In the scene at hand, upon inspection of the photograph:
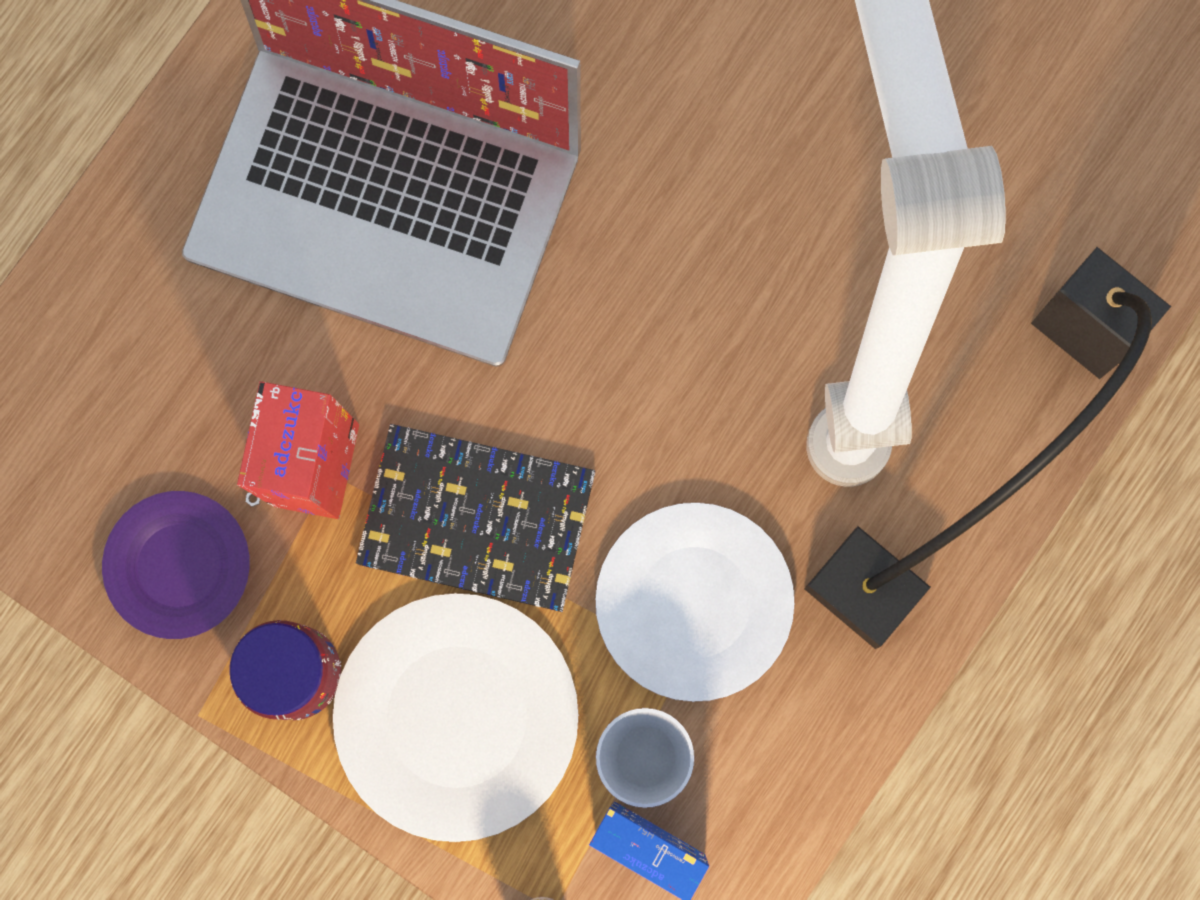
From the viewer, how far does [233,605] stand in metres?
1.933

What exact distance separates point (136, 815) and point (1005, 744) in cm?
109.7

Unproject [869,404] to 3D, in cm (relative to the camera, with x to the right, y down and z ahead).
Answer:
(21.6, -3.6, 164.3)

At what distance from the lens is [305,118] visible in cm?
200.0

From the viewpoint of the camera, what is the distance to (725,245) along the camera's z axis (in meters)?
1.983

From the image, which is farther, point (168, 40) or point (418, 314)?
point (168, 40)

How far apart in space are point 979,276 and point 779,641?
0.402 metres

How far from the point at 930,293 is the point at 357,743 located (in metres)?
0.808

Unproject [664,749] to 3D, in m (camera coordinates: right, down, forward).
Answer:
(0.060, 0.280, 1.913)

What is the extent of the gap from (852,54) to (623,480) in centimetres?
47.6

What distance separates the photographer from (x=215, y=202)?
1.992 metres

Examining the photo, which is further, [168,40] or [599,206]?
[168,40]

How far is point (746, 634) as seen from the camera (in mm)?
1923

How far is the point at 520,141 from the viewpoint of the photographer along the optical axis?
199.1 centimetres

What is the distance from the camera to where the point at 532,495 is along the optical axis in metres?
1.938

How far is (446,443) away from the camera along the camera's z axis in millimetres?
1948

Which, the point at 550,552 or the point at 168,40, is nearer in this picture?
the point at 550,552
